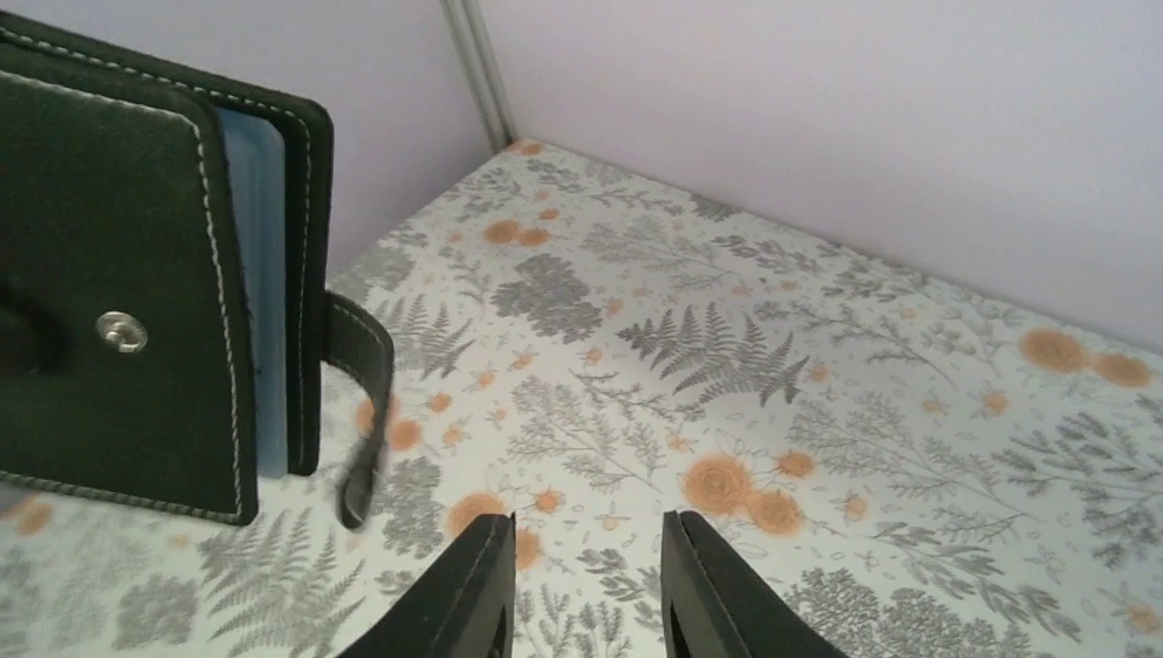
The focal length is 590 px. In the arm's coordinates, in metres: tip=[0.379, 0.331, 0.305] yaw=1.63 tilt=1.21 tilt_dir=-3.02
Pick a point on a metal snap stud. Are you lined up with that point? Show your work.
Metal snap stud: at (122, 335)
Spot straight below the gripper: below the picture
Offset right in the picture: about -0.090 m
Offset up in the picture: about 0.035 m
Picture right, in the arm's axes = (cos(yaw), sin(yaw)) = (cos(1.63), sin(1.63)) = (-0.059, 0.998)
Picture up, in the arm's axes = (-sin(yaw), cos(yaw)) = (-0.998, -0.059)
Move = offset right * picture right + offset up * picture up = -0.090 * (-0.059, 0.998) + 0.035 * (-0.998, -0.059) = (-0.030, -0.092) m
Target = tip + move = (0.379, 0.331) + (-0.030, -0.092) = (0.349, 0.239) m
Distance to move = sqrt((-0.030)^2 + (-0.092)^2) = 0.097 m
Lined up (within 0.02 m)? 0.097 >= 0.02, so no
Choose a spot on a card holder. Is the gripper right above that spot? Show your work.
Card holder: at (139, 400)
Spot straight below the gripper: below the picture
Offset right in the picture: about -0.096 m
Offset up in the picture: about 0.032 m
Picture right, in the arm's axes = (cos(yaw), sin(yaw)) = (cos(1.63), sin(1.63)) = (-0.059, 0.998)
Picture up, in the arm's axes = (-sin(yaw), cos(yaw)) = (-0.998, -0.059)
Move = offset right * picture right + offset up * picture up = -0.096 * (-0.059, 0.998) + 0.032 * (-0.998, -0.059) = (-0.026, -0.098) m
Target = tip + move = (0.379, 0.331) + (-0.026, -0.098) = (0.353, 0.233) m
Distance to move = sqrt((-0.026)^2 + (-0.098)^2) = 0.101 m
Lined up (within 0.02 m)? 0.101 >= 0.02, so no
